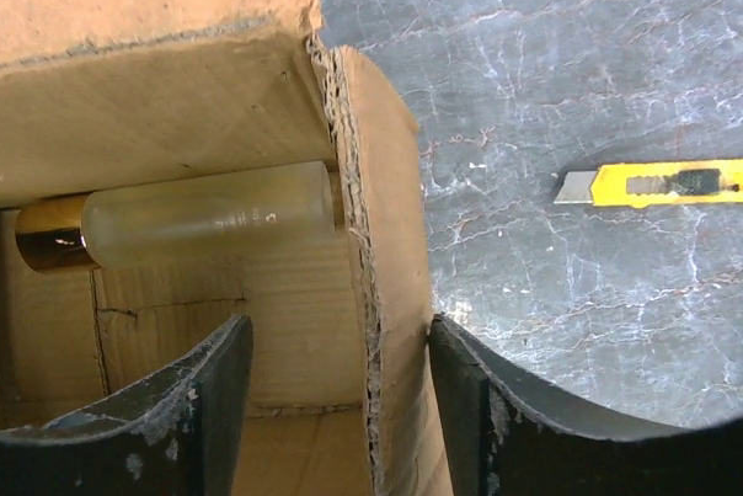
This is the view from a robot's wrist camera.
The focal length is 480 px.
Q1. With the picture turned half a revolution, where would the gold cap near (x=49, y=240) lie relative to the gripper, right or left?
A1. right

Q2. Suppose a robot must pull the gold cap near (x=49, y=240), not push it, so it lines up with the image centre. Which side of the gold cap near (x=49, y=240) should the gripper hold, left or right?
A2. right

